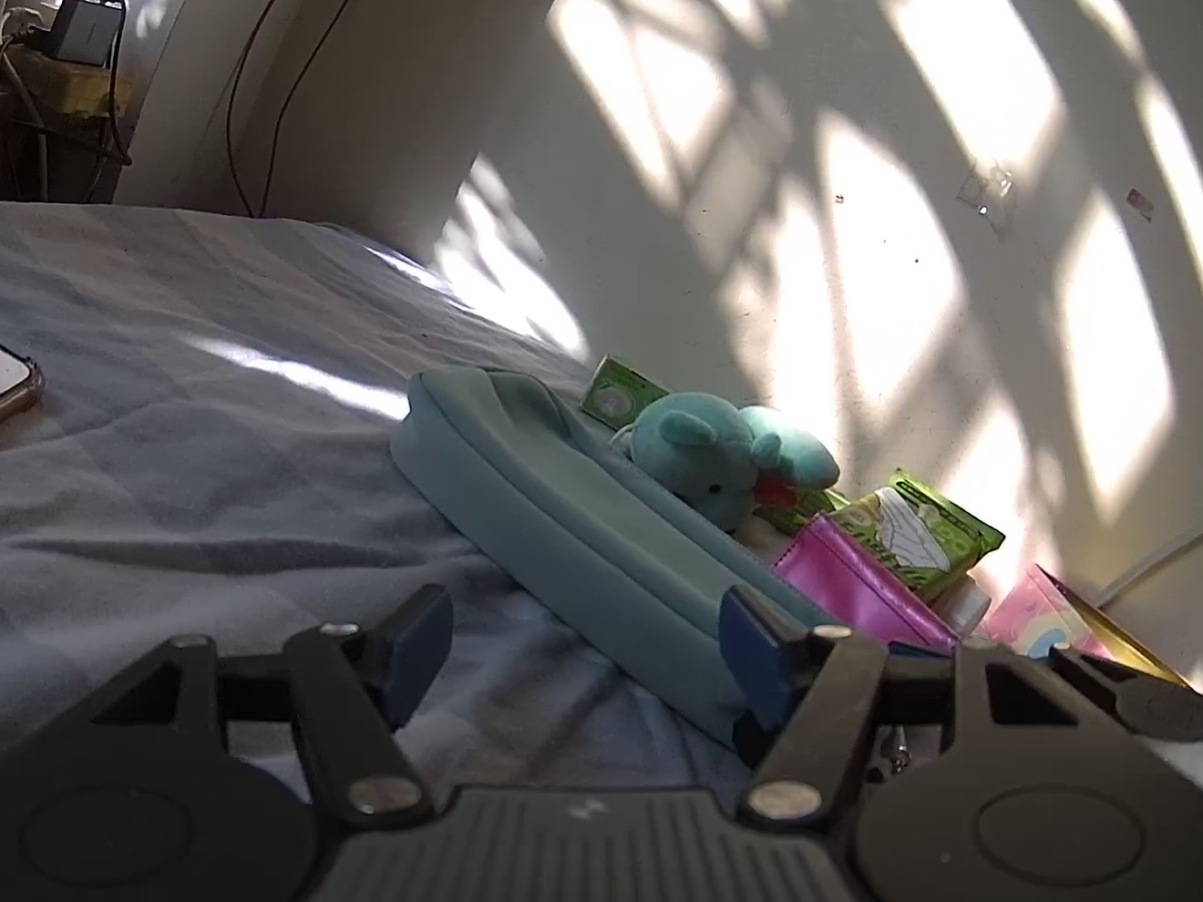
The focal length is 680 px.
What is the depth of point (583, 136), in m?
0.513
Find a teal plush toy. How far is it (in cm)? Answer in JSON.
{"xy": [708, 449], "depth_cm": 33.9}
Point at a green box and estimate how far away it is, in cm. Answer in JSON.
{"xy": [617, 395], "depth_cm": 43.6}
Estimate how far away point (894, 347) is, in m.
0.497
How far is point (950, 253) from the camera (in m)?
0.467
